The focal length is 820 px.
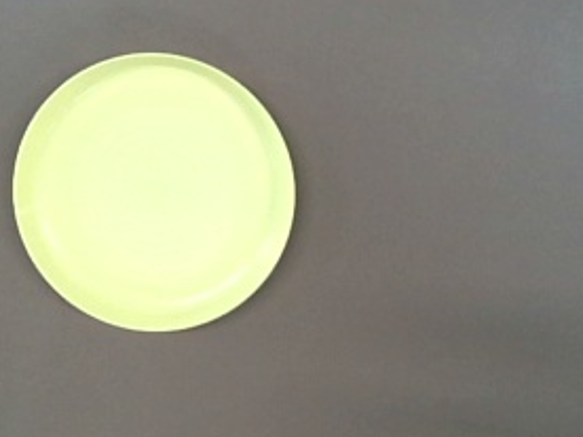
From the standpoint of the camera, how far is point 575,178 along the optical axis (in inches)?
22.18

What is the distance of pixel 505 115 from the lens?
55.4 centimetres

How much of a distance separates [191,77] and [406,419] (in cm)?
28.2

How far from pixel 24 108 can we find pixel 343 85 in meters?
0.21

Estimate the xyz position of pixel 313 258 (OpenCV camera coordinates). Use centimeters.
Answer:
(1.4, 2.7, 56.5)

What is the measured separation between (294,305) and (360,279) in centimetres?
4.8

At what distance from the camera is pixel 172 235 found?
1.802 feet

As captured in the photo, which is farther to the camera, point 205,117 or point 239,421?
point 239,421

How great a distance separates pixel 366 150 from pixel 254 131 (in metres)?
0.08

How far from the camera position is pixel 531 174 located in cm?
56.1

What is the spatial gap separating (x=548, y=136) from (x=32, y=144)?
1.120 feet

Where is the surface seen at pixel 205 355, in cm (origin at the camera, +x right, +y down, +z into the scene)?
(-6.1, 9.7, 57.3)

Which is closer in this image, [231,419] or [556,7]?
[556,7]

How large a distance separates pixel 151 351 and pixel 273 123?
0.18m

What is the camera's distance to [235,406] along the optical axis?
22.86 inches

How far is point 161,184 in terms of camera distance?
1.783ft

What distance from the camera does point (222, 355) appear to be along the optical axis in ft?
1.88

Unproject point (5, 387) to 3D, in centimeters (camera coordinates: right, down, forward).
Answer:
(-20.5, 12.1, 57.0)

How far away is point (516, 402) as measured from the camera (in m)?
0.59

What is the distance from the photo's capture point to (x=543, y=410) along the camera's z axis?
591 mm
